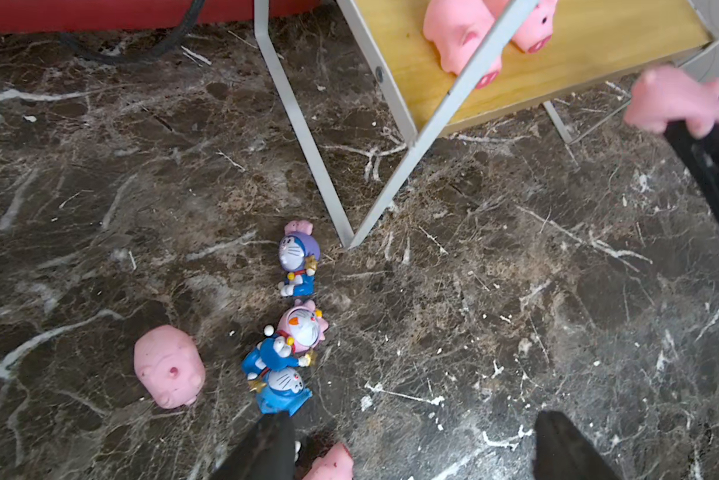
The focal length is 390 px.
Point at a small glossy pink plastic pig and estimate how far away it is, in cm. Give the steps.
Pixel: (165, 355)
Edges: (153, 329), (184, 404)
Apparent size = √((184 − 153)² + (404 − 329)²) = 81 px
Physical size ≈ 4.5 cm
Distance = focal length × physical size / apparent size = 390 × 4.5 / 81 = 21.7 cm
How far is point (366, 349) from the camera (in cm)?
29.7
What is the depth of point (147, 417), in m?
0.239
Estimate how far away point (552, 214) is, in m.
0.407
